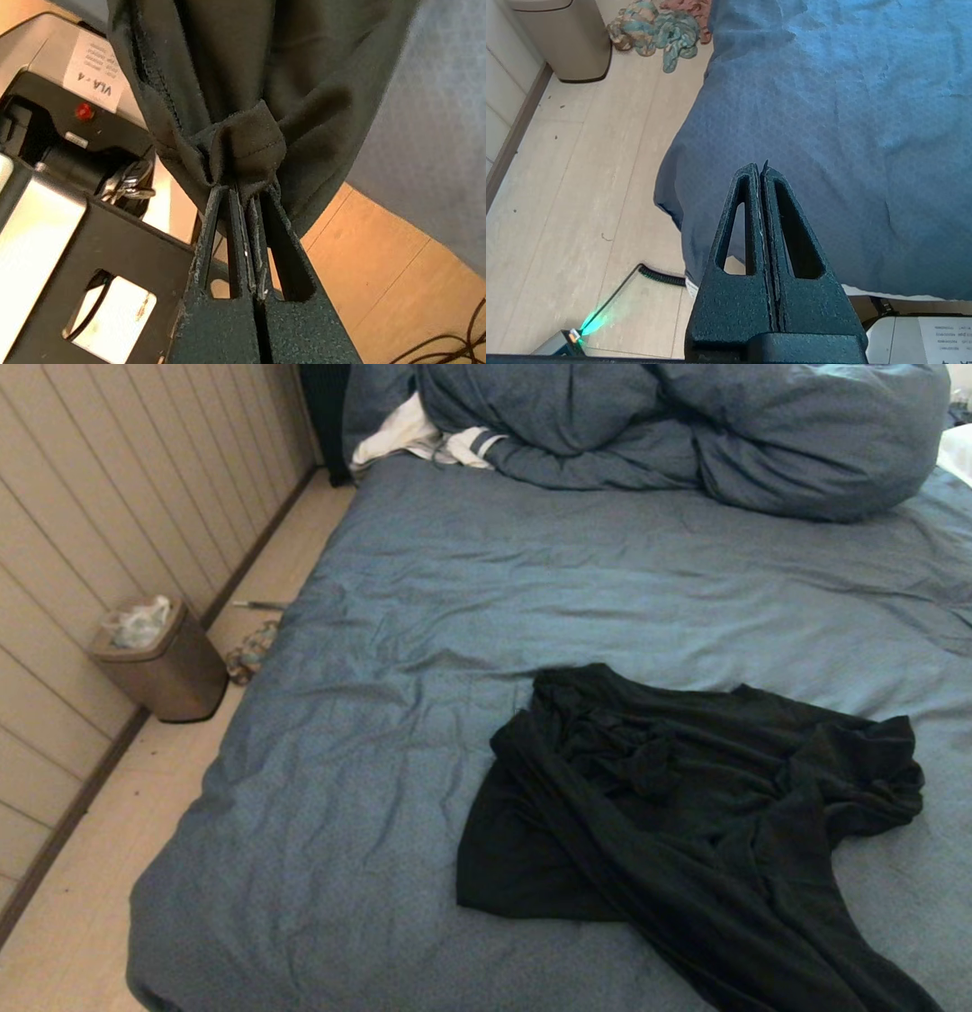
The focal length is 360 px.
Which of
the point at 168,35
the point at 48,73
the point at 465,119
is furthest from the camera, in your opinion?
the point at 48,73

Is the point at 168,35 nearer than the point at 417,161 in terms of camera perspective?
Yes

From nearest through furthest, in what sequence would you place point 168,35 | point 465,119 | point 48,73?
point 168,35 → point 465,119 → point 48,73

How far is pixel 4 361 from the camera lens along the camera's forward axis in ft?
0.826

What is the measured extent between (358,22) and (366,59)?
0.019m

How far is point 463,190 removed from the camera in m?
0.234

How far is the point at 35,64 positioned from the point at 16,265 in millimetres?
452

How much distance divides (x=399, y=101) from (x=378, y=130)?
0.089 ft

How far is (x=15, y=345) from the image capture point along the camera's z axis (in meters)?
0.252

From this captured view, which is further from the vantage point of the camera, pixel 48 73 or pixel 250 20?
pixel 48 73

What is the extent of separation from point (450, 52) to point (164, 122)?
158mm

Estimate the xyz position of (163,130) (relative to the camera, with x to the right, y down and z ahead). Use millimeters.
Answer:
(-34, -22, 150)

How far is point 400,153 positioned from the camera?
242 millimetres

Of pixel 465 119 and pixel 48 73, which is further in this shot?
pixel 48 73

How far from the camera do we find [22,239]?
0.245 m

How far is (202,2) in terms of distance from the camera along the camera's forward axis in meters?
0.155

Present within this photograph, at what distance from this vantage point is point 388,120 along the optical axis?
0.232m

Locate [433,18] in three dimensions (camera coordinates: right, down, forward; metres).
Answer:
(0.099, -0.086, 0.198)

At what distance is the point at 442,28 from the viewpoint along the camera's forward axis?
19.8 centimetres

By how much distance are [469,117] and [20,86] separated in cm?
63.2

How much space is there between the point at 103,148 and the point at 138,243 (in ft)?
1.231

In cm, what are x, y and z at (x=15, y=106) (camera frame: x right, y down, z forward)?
(-40.6, -13.6, 60.6)

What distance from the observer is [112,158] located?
60.9cm
